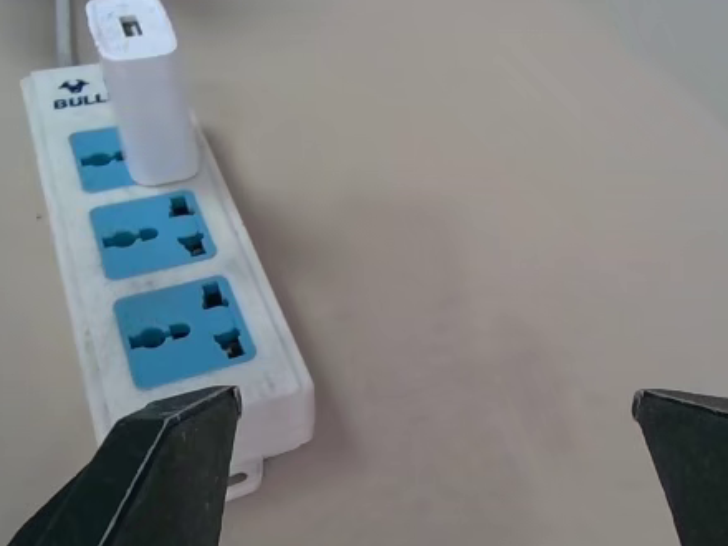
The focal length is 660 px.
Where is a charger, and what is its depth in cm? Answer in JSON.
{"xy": [143, 86], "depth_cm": 20.5}
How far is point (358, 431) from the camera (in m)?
0.212
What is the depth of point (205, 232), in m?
0.221
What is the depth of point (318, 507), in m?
0.196
